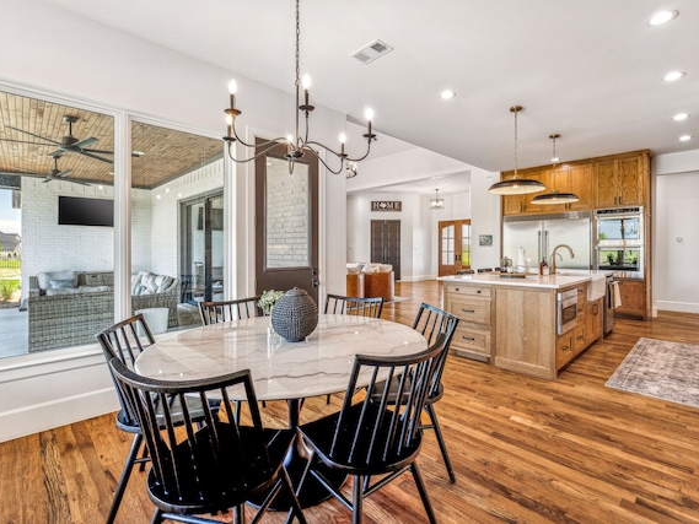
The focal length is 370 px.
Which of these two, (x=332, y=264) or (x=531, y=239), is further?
(x=531, y=239)

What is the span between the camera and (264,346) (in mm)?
1683

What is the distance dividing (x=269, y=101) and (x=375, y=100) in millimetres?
1031

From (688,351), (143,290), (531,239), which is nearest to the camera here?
(143,290)

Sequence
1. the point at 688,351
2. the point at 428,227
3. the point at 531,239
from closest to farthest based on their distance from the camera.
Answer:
the point at 688,351 < the point at 531,239 < the point at 428,227

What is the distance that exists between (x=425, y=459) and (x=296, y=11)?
109 inches

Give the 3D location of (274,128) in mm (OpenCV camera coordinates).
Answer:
(-702, -1265, 3521)

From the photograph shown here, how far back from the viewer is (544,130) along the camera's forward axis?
4528mm

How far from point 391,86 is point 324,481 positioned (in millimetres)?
3180

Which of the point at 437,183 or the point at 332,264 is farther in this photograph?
the point at 437,183

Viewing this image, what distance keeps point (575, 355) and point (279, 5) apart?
394 centimetres

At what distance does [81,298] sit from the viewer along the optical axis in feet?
8.94

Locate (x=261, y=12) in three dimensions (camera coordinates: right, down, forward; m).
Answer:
(-0.56, -1.59, 2.39)

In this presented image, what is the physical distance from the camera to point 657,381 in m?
3.07

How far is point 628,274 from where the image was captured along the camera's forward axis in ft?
18.2

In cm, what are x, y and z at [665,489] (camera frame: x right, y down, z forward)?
(154, 111, 173)

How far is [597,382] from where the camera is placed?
3.10 meters

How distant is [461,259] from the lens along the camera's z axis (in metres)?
12.1

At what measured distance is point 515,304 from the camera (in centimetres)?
338

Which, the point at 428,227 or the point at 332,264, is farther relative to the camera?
the point at 428,227

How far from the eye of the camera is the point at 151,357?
60.9 inches

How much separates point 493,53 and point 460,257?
9823 millimetres

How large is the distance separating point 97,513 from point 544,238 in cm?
668
